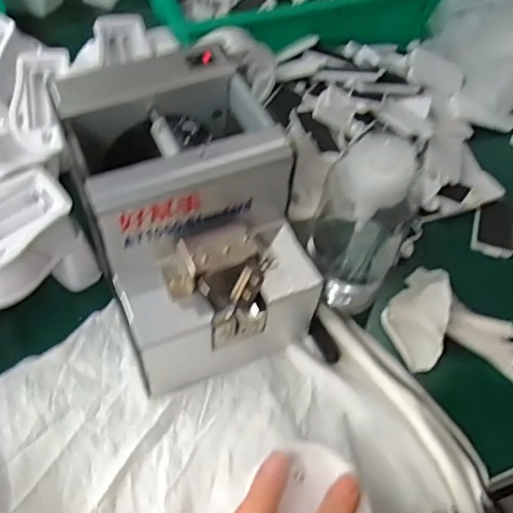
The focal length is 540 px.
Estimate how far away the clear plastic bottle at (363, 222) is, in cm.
36.5
